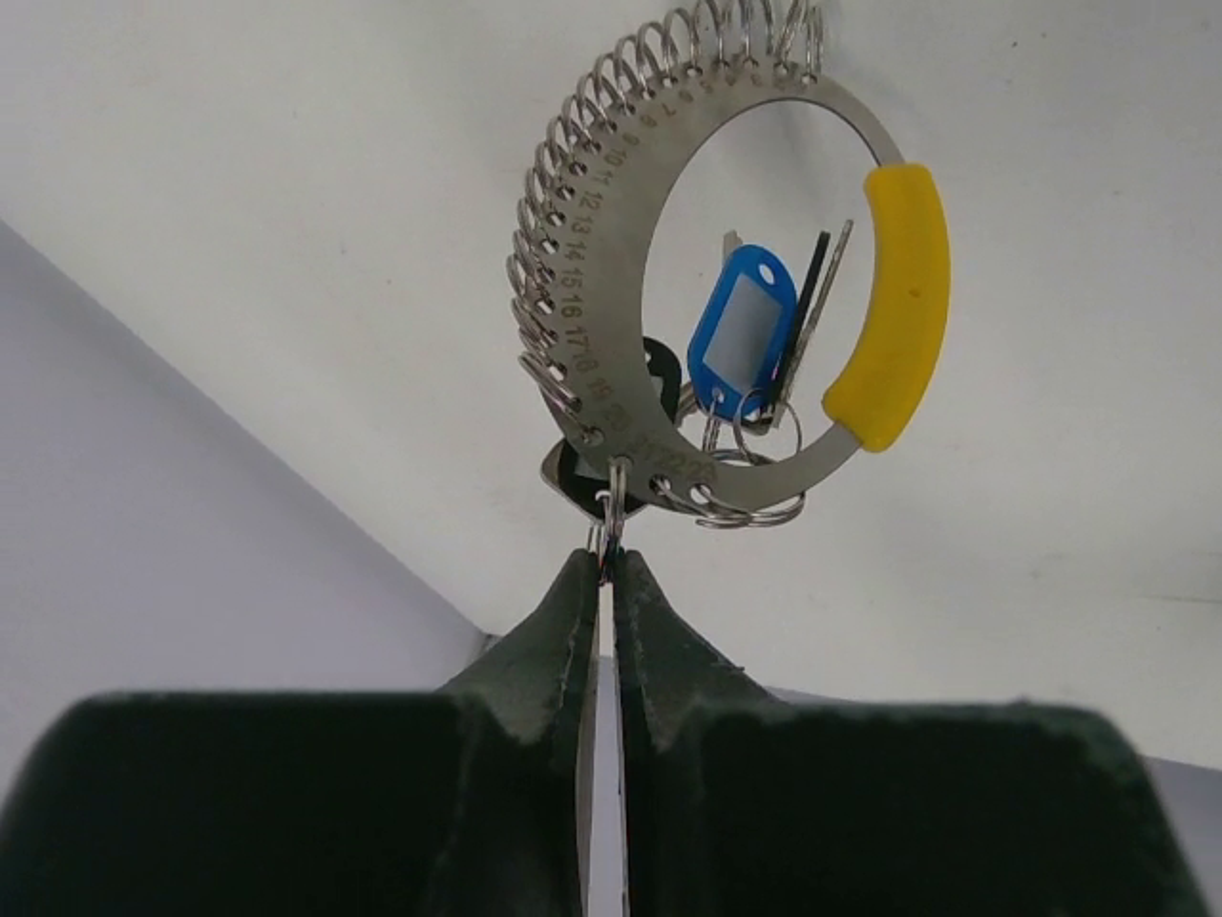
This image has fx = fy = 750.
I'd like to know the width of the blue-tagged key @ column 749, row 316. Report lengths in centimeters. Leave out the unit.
2
